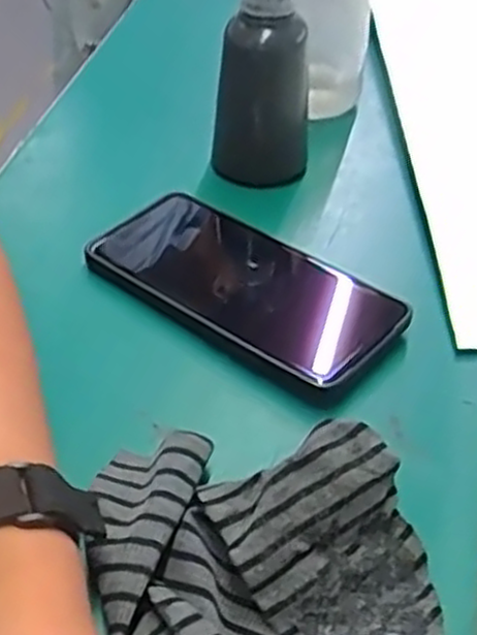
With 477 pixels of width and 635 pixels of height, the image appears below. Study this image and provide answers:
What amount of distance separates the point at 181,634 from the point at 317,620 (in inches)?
2.19

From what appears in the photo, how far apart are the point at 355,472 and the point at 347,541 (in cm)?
2.8

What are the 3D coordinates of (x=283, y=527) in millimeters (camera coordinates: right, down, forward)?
(17, 80, 296)

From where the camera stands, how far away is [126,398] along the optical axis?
0.967 m

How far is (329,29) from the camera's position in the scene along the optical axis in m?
0.573

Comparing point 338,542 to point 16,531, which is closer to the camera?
point 16,531

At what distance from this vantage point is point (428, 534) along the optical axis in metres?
0.324

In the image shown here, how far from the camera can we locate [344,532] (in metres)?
0.311

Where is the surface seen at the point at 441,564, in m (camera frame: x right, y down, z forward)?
(0.083, 0.101, 0.317)

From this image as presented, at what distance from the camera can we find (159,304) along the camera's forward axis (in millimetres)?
420

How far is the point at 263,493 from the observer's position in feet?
0.993

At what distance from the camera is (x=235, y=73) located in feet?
1.620

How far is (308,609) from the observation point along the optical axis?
0.292 m

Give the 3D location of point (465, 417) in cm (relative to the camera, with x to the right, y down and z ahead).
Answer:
(10.7, 4.9, 38.0)

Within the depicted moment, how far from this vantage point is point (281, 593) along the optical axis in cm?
29.1

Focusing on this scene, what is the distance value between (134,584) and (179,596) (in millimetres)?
17

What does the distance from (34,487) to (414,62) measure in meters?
0.950

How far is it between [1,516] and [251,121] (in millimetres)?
332

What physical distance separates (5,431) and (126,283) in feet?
0.481
